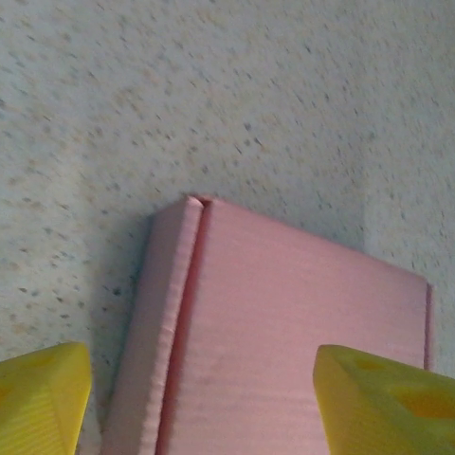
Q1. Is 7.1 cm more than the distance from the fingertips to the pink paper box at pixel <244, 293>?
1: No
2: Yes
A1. 2

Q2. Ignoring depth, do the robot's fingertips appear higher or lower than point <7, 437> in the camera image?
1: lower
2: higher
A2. 2

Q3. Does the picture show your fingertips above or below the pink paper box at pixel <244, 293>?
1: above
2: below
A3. 2

